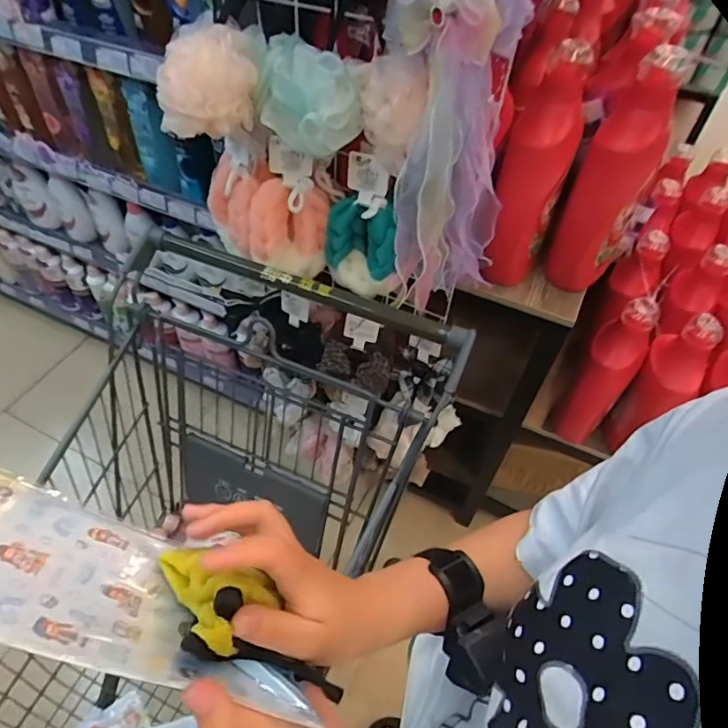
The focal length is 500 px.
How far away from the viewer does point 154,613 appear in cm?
28.6

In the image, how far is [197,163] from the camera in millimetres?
1052

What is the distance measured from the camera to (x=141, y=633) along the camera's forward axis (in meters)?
0.266

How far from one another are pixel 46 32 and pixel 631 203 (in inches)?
42.48

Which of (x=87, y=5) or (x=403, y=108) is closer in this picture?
(x=403, y=108)

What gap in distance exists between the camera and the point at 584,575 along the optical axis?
28.7 centimetres

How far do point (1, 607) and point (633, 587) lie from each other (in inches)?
12.00

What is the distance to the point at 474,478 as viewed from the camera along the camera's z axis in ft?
4.939

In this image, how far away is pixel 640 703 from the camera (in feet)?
0.733

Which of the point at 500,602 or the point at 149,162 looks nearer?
the point at 500,602

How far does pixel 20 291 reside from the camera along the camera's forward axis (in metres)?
1.891

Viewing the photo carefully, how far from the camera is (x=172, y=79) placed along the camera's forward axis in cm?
56.9

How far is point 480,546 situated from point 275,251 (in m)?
0.538

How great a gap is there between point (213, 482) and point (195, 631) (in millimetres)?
647

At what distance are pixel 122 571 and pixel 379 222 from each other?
1.786 feet

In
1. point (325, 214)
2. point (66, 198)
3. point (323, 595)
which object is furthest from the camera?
point (66, 198)

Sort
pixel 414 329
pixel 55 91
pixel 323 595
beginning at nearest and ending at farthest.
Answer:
pixel 323 595 < pixel 414 329 < pixel 55 91

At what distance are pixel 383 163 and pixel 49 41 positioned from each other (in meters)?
0.796

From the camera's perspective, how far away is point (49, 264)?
163.8 cm

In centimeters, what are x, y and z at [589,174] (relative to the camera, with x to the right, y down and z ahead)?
(31.6, -26.5, 70.3)

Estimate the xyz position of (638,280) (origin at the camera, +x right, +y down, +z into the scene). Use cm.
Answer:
(55.0, -16.7, 100.6)

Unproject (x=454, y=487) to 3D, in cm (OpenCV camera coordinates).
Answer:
(27.0, 36.8, 149.7)

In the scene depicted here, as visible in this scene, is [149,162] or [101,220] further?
[101,220]
